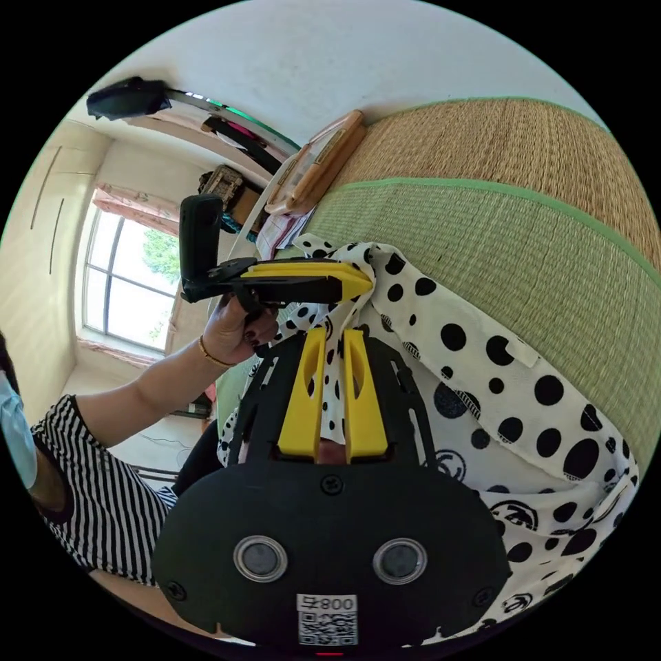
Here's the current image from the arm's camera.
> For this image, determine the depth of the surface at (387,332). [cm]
16.3 cm
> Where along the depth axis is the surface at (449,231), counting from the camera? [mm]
133 mm
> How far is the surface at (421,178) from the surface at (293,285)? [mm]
199 mm
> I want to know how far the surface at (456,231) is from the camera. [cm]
12.8 cm
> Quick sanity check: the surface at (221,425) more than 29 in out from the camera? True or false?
False
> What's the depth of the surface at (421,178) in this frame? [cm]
16.5 cm
